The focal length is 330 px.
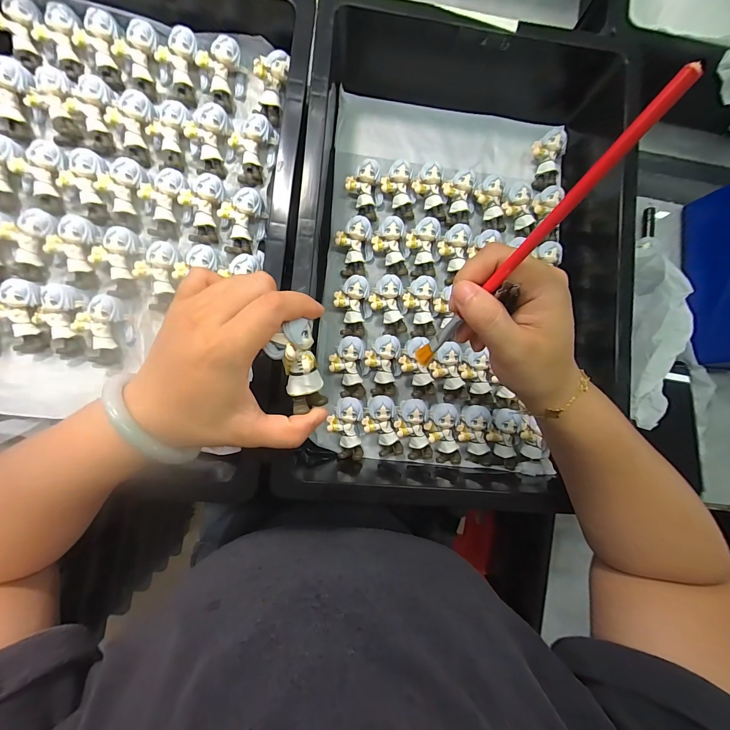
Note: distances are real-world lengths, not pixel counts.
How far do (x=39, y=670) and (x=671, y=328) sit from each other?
52.0cm

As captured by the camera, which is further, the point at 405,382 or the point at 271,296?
the point at 405,382

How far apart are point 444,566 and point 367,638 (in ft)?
0.307

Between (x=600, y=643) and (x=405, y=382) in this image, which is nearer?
(x=600, y=643)

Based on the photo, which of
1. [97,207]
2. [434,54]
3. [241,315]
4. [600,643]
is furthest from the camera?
[434,54]

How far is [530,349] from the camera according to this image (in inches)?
6.89

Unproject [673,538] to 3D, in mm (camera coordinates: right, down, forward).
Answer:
(209, 118, 226)

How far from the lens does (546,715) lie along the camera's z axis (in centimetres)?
18.3

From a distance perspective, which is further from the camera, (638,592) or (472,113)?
(472,113)

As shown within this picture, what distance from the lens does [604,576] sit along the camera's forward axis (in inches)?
10.37

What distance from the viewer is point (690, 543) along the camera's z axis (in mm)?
226

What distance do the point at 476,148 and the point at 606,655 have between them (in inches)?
18.57

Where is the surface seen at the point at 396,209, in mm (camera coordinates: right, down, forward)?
(35, -173, 370)

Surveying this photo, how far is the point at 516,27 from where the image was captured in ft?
0.998

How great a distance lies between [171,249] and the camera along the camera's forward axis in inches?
12.07

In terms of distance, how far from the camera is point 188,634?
0.183 metres

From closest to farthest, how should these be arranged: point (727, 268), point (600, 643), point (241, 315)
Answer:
point (241, 315) < point (600, 643) < point (727, 268)

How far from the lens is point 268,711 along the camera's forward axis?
0.155 metres

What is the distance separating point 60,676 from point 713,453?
701mm

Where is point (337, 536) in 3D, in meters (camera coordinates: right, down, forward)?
(-0.022, 0.135, 0.263)

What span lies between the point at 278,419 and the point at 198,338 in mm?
61

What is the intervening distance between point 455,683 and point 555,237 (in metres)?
0.404

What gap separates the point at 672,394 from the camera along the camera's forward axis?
1.325 feet
